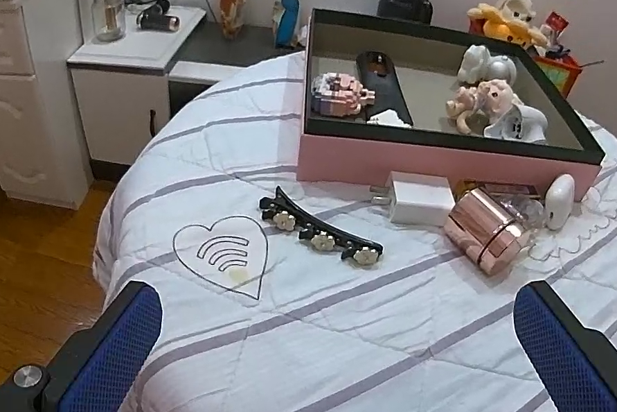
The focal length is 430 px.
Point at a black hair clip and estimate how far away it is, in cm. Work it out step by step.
Location: (280, 210)
Edges: (262, 198), (375, 262)
Span in pixels = sqrt((375 - 262)^2 + (262 - 198)^2) = 130 px
True span: about 9.3 cm
Distance = focal length * true span / span in pixels = 430 * 9.3 / 130 = 30.8 cm
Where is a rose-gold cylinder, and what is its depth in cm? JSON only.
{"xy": [492, 238], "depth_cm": 27.9}
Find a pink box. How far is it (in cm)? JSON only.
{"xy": [353, 151], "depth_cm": 32.6}
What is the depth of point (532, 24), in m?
1.036
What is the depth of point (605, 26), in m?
1.236
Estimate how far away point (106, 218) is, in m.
0.355
